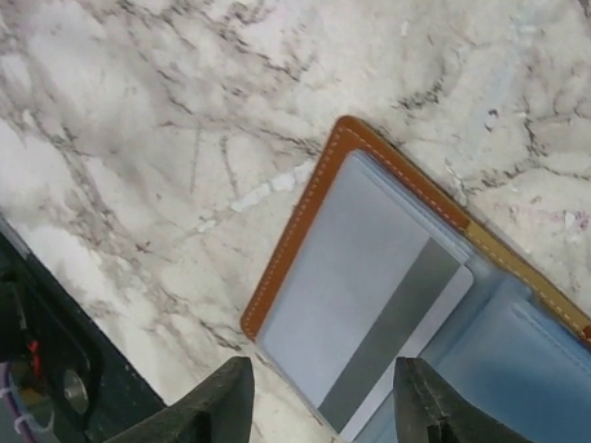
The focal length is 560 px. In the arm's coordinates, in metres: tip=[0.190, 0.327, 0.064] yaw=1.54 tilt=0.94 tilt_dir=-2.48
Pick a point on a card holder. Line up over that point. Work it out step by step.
Card holder: at (393, 282)
Where the gripper would land: (409, 337)
Gap right in the picture ≈ -0.006 m
Gap up in the picture ≈ 0.018 m
Picture right, in the arm's axes = (cos(yaw), sin(yaw)) = (cos(1.54), sin(1.54)) = (0.031, 1.000)
Picture up, in the arm's axes = (-sin(yaw), cos(yaw)) = (-1.000, 0.031)
Move = gap right × picture right + gap up × picture up = -0.006 × (0.031, 1.000) + 0.018 × (-1.000, 0.031) = (-0.018, -0.005) m
New position = tip + move = (0.190, 0.327) + (-0.018, -0.005) = (0.172, 0.322) m
Length of the move = √((-0.018)² + (-0.005)²) = 0.019 m
Lined up already (within 0.02 m)? 0.019 < 0.02, so yes
